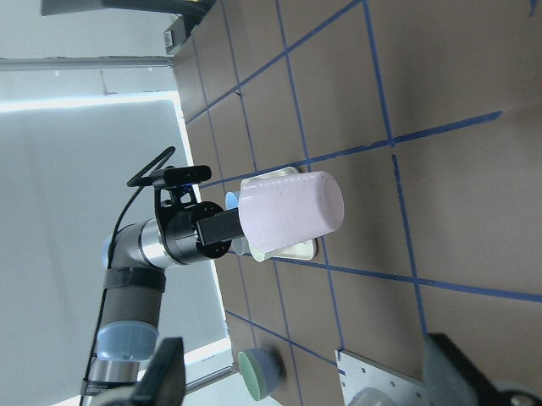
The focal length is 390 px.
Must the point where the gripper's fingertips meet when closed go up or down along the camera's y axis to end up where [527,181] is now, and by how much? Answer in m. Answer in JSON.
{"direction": "up", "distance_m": 0.084}

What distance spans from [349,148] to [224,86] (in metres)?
0.523

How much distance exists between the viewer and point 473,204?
54.9 cm

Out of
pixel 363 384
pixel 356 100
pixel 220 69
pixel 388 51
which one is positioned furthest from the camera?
pixel 220 69

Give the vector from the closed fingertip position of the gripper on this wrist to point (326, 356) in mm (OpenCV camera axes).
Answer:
(118, 313, 791)

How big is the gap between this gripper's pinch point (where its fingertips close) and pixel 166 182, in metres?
0.403

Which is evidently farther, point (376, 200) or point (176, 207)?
point (376, 200)

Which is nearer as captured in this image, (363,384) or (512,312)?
(512,312)

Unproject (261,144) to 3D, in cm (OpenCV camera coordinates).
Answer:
(-3.0, -15.2, 101.2)

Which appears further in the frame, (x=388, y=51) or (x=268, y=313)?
(x=268, y=313)

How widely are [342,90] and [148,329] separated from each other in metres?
0.518

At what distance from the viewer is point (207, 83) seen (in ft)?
4.008

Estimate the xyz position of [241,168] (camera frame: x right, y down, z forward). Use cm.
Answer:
(-8.9, -9.9, 113.4)

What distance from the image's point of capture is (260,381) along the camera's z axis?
1.129 meters

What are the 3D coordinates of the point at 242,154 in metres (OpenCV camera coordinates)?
(-0.085, -0.138, 1.111)

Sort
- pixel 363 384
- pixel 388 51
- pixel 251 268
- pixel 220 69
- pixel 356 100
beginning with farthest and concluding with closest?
pixel 251 268, pixel 220 69, pixel 363 384, pixel 356 100, pixel 388 51

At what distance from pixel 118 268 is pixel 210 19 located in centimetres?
83.3

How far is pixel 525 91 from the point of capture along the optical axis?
1.524 ft

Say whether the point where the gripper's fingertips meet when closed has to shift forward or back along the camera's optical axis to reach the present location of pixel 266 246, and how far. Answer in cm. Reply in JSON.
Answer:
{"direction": "forward", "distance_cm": 26.1}

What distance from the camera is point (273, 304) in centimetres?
113.4

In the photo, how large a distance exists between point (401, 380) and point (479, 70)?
54.8 centimetres

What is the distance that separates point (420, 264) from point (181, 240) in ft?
1.282

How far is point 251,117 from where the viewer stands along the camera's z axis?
102.8 centimetres

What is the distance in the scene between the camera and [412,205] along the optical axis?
63.9 centimetres

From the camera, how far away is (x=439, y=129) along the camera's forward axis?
0.570 m

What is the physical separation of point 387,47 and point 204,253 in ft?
1.393

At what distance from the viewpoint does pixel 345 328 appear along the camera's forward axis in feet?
2.827
